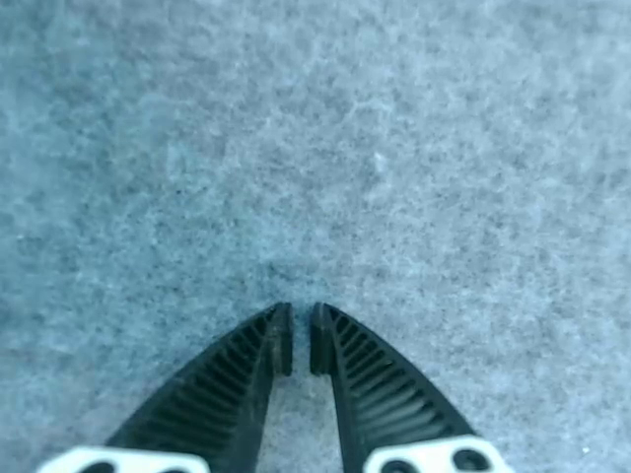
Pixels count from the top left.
[INFO] real distance the spot at pixel (220,280) to the spot at pixel (77,278) (inches): 1.4
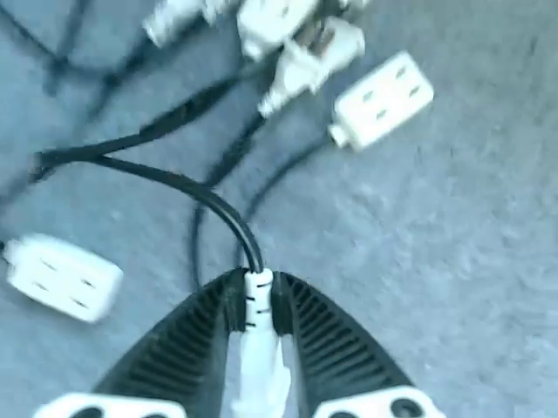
[INFO] real distance the spot at pixel (33,230) to the spot at pixel (248,360) (inches): 6.9
